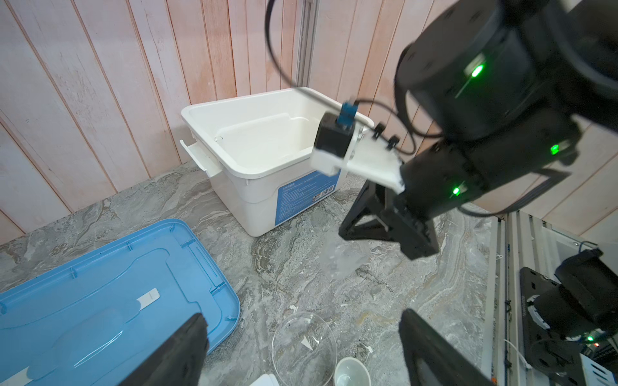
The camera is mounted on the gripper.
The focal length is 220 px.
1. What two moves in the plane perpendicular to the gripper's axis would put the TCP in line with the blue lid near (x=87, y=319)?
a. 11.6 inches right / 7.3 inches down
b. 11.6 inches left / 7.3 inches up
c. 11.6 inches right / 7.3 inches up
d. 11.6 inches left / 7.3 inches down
d
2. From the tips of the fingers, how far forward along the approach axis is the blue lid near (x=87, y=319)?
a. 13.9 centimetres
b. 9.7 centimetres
a
